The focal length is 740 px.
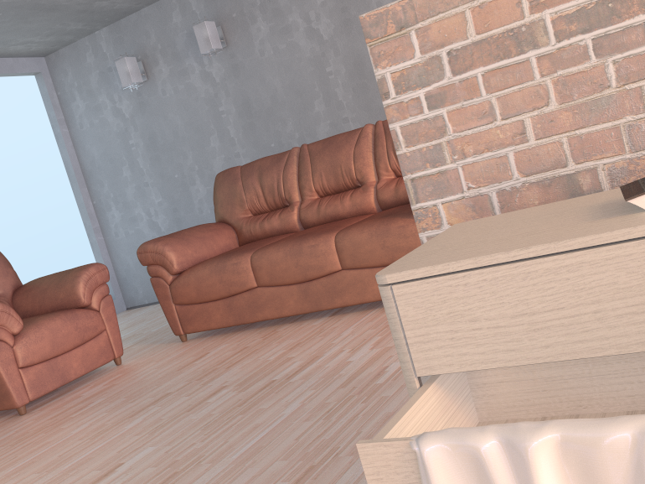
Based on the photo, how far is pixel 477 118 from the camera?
143cm

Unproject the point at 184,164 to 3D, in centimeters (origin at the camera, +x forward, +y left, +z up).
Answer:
(645, 119, 66)

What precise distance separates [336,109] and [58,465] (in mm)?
3571

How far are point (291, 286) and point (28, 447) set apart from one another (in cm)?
154

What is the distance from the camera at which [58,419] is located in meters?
3.50

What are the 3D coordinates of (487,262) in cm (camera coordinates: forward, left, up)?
(100, -22, -3)

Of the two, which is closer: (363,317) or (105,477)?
(105,477)

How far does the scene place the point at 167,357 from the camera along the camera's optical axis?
4.23m

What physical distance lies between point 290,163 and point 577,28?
3554 millimetres

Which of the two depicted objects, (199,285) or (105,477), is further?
(199,285)

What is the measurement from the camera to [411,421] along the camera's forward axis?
3.34 feet

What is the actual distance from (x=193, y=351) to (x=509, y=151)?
3.09m

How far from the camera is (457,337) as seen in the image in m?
1.05

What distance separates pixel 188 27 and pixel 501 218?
5.27 m

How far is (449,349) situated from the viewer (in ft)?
3.48

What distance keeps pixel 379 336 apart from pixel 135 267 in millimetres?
4225

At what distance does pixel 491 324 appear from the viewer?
102 centimetres

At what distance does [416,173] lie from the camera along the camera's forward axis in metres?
1.51

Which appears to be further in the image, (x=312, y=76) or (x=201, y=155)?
(x=201, y=155)

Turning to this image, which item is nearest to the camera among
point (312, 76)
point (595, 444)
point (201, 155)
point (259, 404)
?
point (595, 444)

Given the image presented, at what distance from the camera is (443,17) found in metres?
1.42

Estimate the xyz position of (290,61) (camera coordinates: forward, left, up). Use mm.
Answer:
(5729, 247, 1380)

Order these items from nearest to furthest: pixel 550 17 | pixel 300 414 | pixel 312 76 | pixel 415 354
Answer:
pixel 415 354, pixel 550 17, pixel 300 414, pixel 312 76
